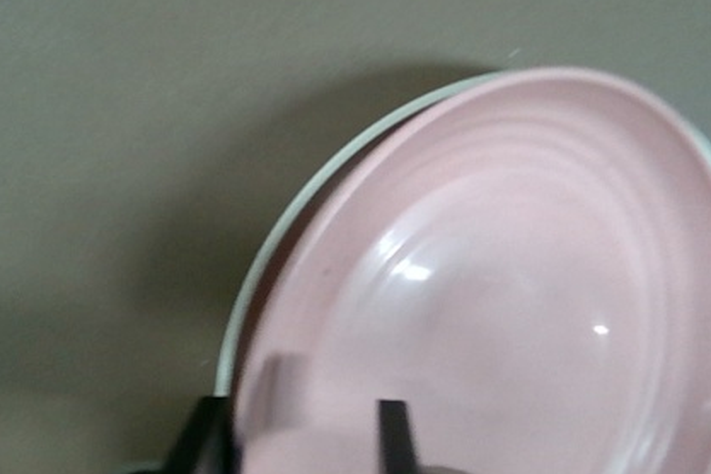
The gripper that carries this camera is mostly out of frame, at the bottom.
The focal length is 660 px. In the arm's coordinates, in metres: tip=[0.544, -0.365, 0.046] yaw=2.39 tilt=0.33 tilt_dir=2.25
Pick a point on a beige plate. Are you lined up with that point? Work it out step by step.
Beige plate: pixel (242, 304)
Spot straight below the gripper: (283, 424)
Error right in the picture ≈ -0.005 m
Error up in the picture ≈ 0.029 m
Picture right, in the arm's axes = (cos(yaw), sin(yaw)) = (cos(2.39), sin(2.39)) = (-0.731, 0.683)
Picture up, in the arm's axes = (-sin(yaw), cos(yaw)) = (-0.683, -0.731)
Move = error right × picture right + error up × picture up = -0.005 × (-0.731, 0.683) + 0.029 × (-0.683, -0.731) = (-0.016, -0.025) m
Target = tip + move = (0.544, -0.365) + (-0.016, -0.025) = (0.528, -0.390) m
Distance to move = √((-0.016)² + (-0.025)²) = 0.030 m
Lined up (within 0.02 m)? 0.030 ≥ 0.02, so no
